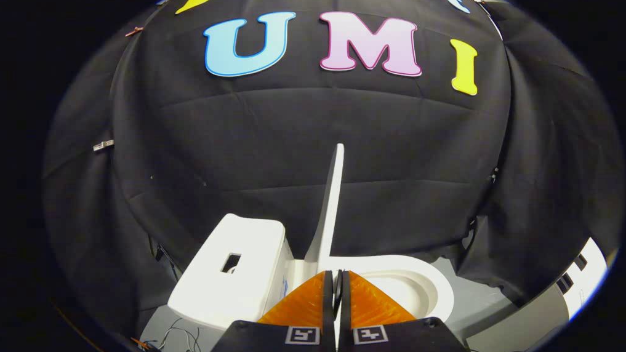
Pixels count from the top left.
Operator: Which has the larger depth value, point x=326, y=157 or point x=392, y=321?
Robot: point x=326, y=157
Operator: How far back from the lens is point x=436, y=244? [mm]
Robot: 949
Operator: What's the z-distance of point x=508, y=156 from the camera? [mm]
Robot: 657
Operator: Estimate how far from the lens point x=199, y=247 is. [mm]
Robot: 849
Operator: So how far away from us is point x=466, y=268 in this picture? [mm]
Robot: 860
Operator: How distant is point x=436, y=244 from point x=199, y=247? [mm]
Robot: 1305
Operator: Report the depth value at point x=475, y=240. [mm]
Robot: 873
